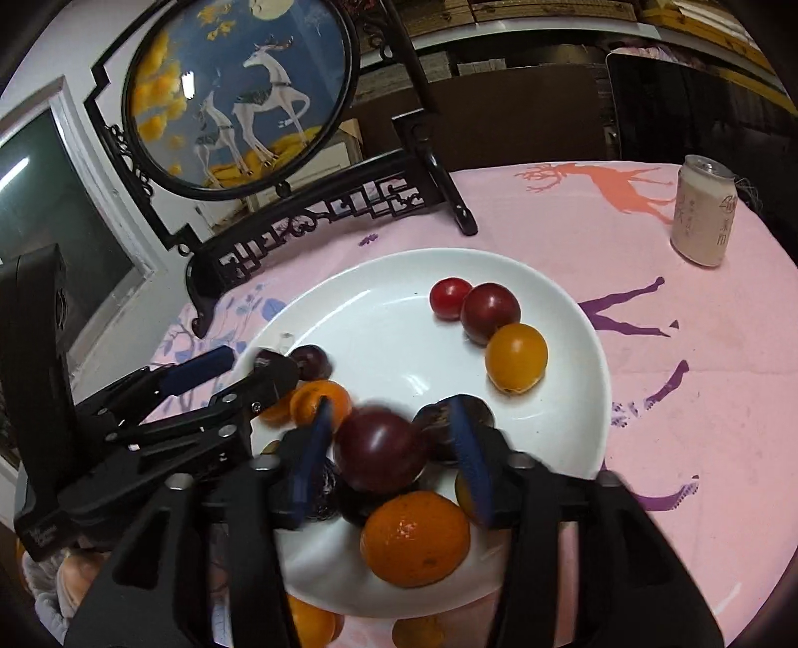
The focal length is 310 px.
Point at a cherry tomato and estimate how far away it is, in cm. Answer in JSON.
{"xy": [449, 297], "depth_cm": 20.9}
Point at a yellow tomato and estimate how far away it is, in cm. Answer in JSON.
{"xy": [516, 357], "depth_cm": 15.0}
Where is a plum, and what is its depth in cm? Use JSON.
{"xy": [378, 448], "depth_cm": 10.5}
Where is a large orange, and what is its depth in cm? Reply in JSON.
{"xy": [413, 538], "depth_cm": 9.4}
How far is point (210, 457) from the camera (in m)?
0.079
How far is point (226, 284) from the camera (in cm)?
41.1
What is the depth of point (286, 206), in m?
0.341
